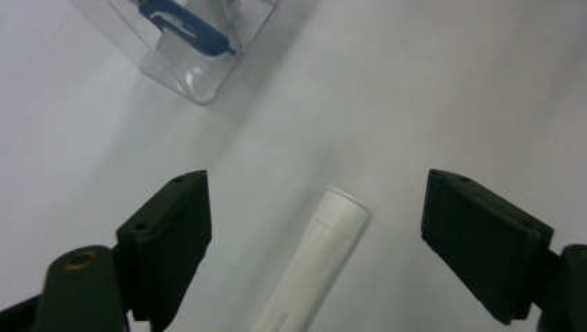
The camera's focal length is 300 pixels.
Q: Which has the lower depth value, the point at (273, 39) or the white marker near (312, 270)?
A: Pretty sure it's the white marker near (312, 270).
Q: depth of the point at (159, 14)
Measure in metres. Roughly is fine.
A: I'd say 0.12 m.
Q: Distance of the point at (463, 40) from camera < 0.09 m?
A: no
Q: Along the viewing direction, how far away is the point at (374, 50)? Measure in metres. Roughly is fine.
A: Somewhere near 0.19 m.
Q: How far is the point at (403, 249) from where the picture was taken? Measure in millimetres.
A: The depth is 159 mm.
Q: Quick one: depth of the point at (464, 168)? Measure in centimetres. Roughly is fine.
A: Maybe 17 cm.
